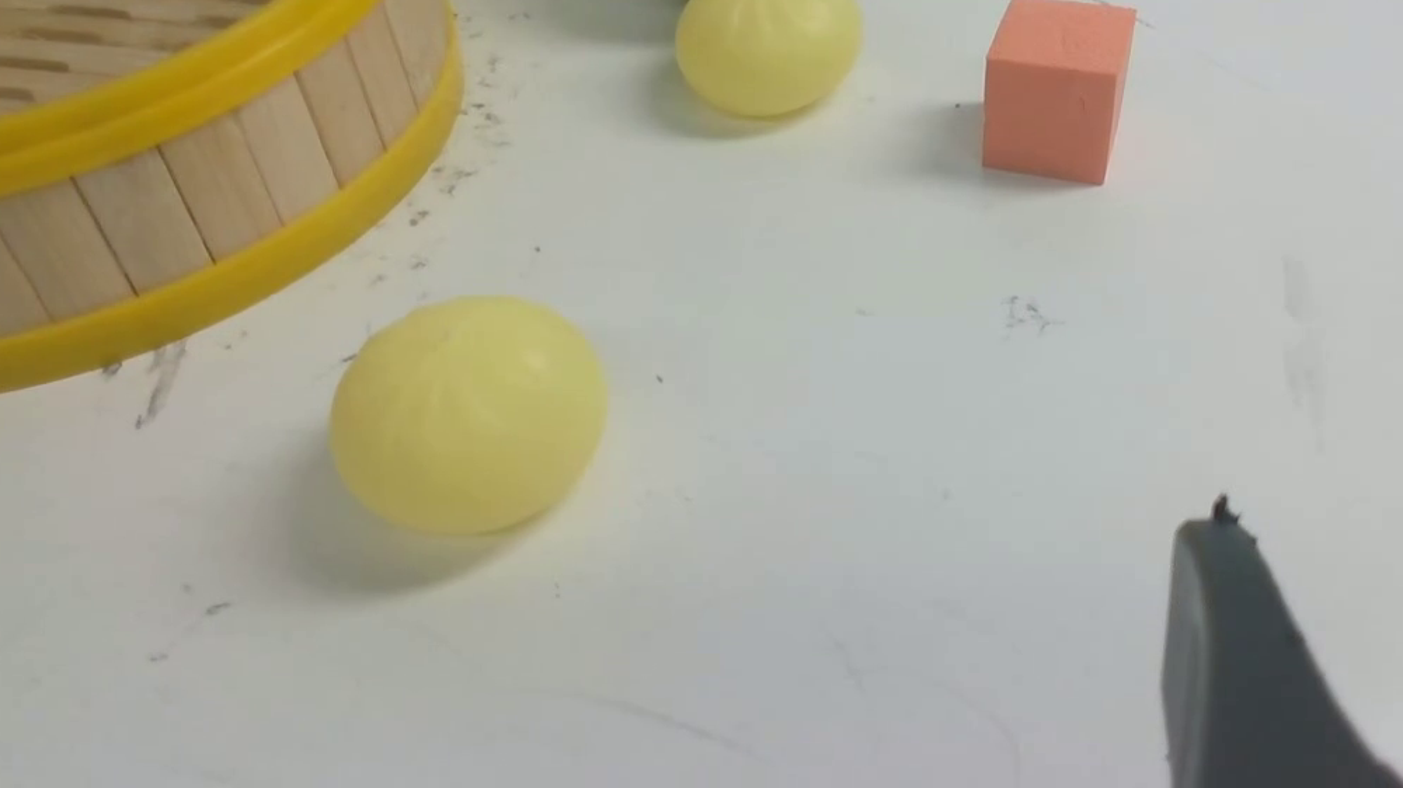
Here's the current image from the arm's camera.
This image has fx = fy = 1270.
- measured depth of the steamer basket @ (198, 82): 0.29 m
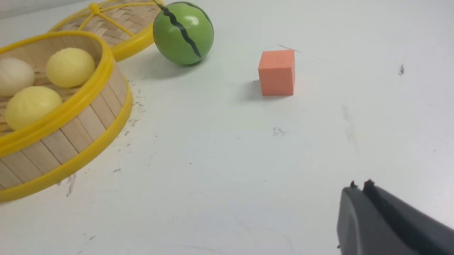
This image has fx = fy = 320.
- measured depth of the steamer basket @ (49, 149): 0.30 m
